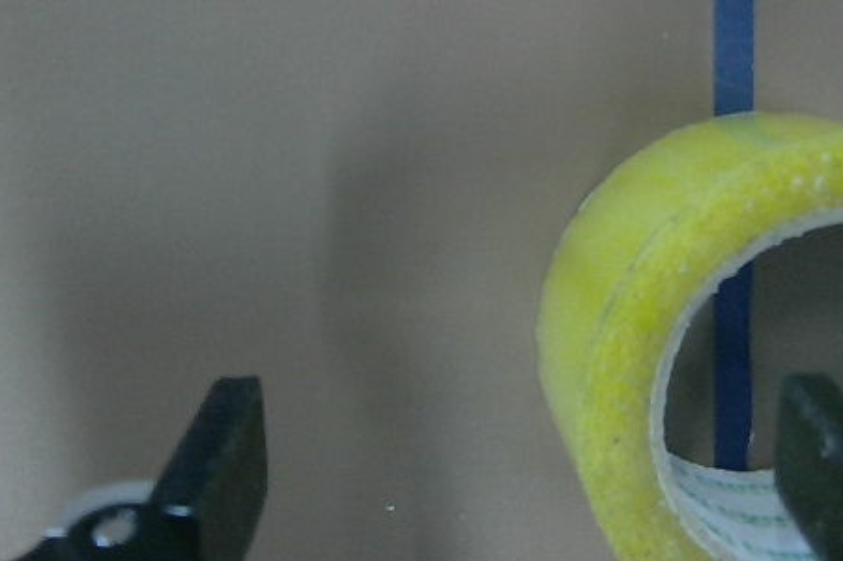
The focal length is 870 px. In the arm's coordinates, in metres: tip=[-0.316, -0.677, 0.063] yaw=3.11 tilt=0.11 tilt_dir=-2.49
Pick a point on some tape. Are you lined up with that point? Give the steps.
Tape: at (729, 186)
Spot straight below the gripper: (488, 314)
Error right in the picture ≈ 0.042 m
Error up in the picture ≈ 0.037 m
Picture right, in the arm's axes = (cos(yaw), sin(yaw)) = (cos(3.11), sin(3.11)) = (-1.000, 0.032)
Picture up, in the arm's axes = (-sin(yaw), cos(yaw)) = (-0.032, -1.000)
Move = error right × picture right + error up × picture up = 0.042 × (-1.000, 0.032) + 0.037 × (-0.032, -1.000) = (-0.043, -0.036) m
New position = tip + move = (-0.316, -0.677) + (-0.043, -0.036) = (-0.359, -0.713) m
Length of the move = √((-0.043)² + (-0.036)²) = 0.056 m
Lined up (within 0.02 m)? 0.056 ≥ 0.02, so no
